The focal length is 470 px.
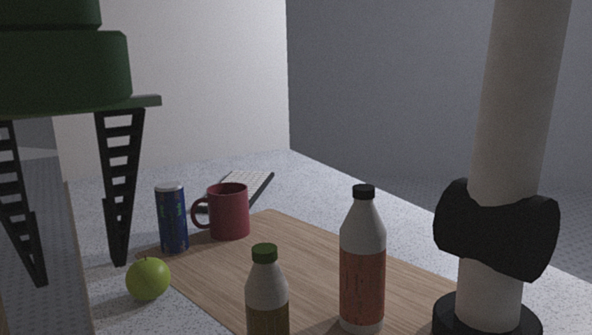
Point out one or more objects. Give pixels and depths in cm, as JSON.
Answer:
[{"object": "can", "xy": [172, 218], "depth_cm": 85.6}, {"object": "bottle", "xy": [267, 294], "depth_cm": 52.7}, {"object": "mug", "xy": [225, 211], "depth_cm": 91.9}]

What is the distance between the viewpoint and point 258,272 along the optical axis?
0.53m

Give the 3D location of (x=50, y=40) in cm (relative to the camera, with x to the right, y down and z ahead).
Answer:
(-10.2, -5.2, 19.3)

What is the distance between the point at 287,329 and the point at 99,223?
653 mm

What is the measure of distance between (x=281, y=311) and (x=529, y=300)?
1.347 feet

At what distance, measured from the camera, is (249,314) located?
542mm

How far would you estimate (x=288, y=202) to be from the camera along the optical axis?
3.745 ft

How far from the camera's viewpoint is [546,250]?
0.56 metres

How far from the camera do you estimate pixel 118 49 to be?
0.723 ft

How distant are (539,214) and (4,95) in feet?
1.70

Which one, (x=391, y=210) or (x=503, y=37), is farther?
(x=391, y=210)

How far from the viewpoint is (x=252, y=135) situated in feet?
5.28

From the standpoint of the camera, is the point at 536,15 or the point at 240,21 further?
the point at 240,21

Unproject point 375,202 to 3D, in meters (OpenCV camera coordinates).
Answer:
(0.192, 0.084, 1.131)

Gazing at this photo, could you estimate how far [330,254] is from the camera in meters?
0.87

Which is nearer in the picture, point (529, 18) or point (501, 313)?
point (529, 18)

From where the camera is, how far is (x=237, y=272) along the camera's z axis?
0.81 metres

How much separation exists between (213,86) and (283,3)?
0.36 metres
